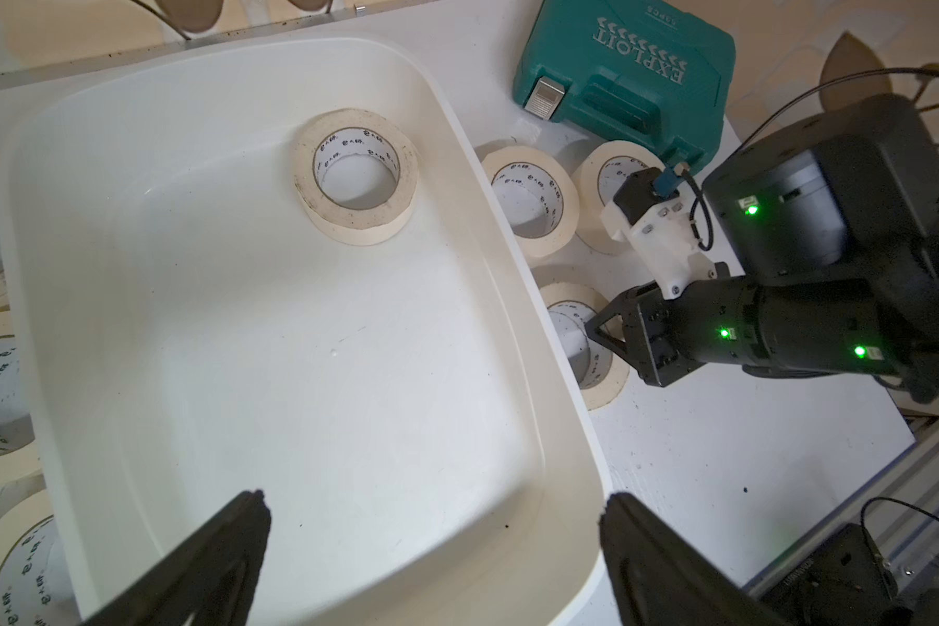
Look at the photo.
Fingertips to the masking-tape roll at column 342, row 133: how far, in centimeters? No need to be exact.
33 cm

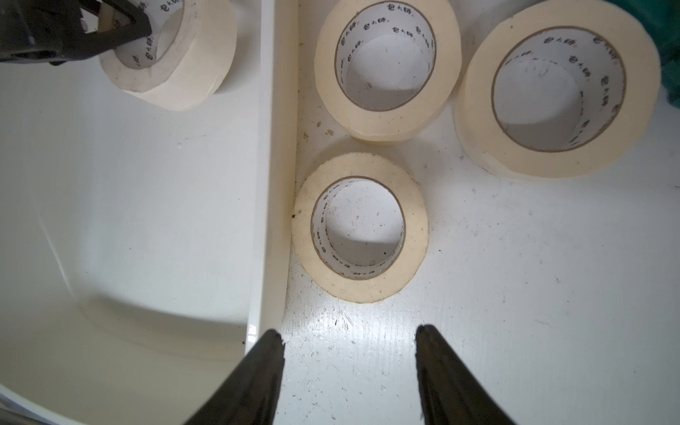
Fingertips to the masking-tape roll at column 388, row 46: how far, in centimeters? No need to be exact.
23 cm

